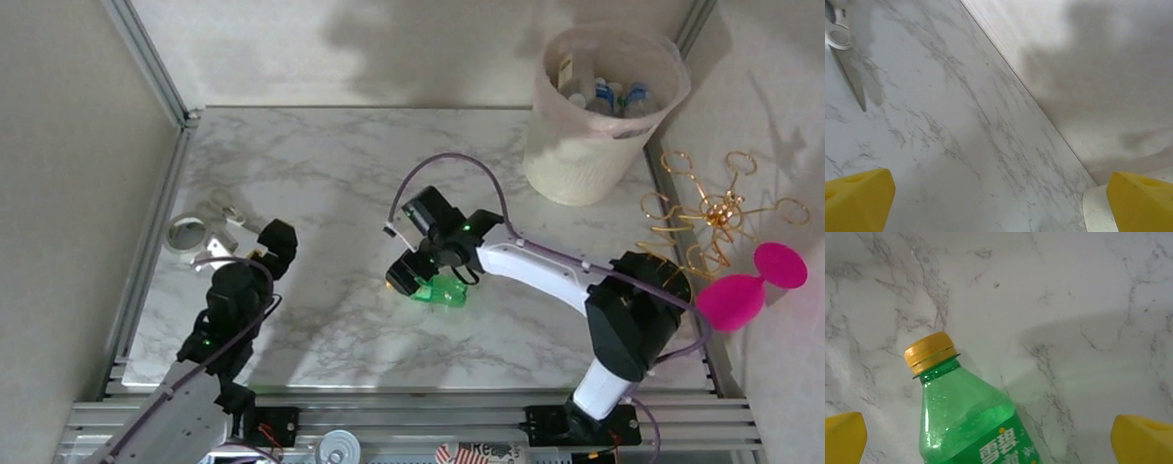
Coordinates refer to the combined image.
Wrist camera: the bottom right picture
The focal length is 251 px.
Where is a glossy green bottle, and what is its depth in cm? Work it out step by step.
Location: (968, 429)
Edges: (919, 442), (1009, 398)
Span in the image = sqrt((1009 - 919)^2 + (442 - 398)^2) = 100 px
Physical span ≈ 5.6 cm
Depth = focal length * physical span / span in the image = 251 * 5.6 / 100 = 14.1 cm
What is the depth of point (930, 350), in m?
0.14
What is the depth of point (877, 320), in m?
0.19
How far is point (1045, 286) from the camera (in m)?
0.19
